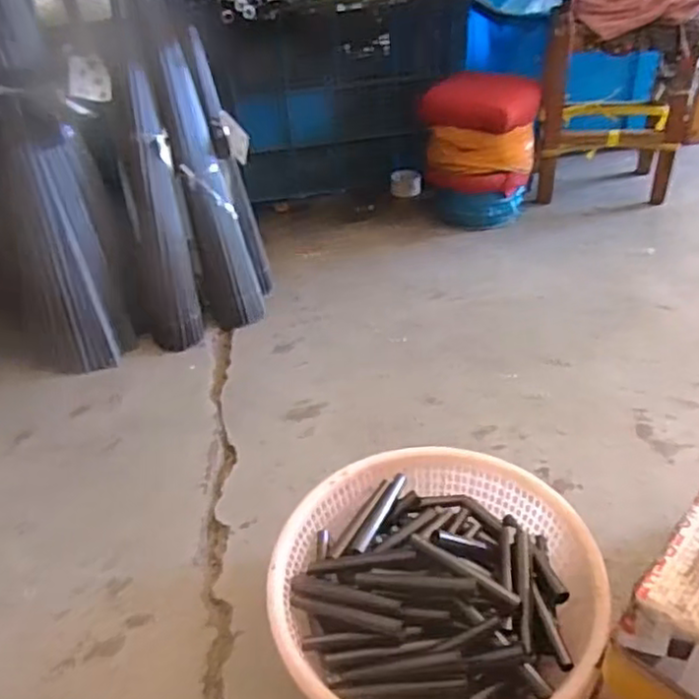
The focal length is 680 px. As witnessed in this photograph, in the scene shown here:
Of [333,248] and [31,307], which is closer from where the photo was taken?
[31,307]

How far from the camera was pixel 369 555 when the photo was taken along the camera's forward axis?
877mm

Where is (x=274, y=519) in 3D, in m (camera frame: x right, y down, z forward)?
(-0.119, 0.268, 1.077)

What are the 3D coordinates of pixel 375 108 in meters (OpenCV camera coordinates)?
(0.069, -0.634, 1.798)

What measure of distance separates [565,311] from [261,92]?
90.3cm

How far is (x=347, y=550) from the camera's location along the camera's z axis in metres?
0.919

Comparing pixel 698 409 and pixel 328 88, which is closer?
pixel 698 409

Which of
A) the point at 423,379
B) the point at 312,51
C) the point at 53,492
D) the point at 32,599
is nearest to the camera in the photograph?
the point at 32,599

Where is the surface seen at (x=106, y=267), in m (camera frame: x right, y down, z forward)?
(-0.491, -0.166, 1.381)

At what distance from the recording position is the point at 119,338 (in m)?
1.389

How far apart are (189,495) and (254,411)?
20.6cm

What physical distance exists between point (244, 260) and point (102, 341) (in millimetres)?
331

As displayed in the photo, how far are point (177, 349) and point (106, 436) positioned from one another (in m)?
0.245

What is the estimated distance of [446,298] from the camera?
1.467 meters

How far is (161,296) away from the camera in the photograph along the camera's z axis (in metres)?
1.386

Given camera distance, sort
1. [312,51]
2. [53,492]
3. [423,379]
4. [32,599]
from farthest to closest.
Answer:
[312,51] → [423,379] → [53,492] → [32,599]

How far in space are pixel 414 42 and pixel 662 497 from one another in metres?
1.259

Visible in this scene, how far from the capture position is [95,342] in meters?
1.361

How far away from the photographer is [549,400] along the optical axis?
1.201 metres

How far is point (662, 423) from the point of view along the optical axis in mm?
1155

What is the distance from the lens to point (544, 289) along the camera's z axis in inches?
55.07

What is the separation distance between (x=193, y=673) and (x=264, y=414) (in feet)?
1.557
